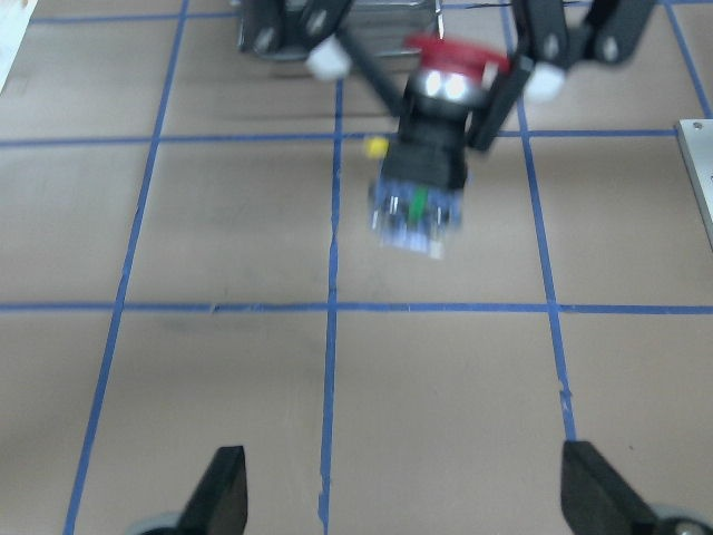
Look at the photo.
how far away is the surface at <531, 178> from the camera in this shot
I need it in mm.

642 mm

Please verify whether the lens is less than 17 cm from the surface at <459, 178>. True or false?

false

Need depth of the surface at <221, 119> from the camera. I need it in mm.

673 mm

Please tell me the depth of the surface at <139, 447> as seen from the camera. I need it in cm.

50.8 cm

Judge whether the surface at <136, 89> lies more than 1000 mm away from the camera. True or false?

false

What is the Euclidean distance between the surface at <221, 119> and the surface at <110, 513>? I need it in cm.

46.8 cm

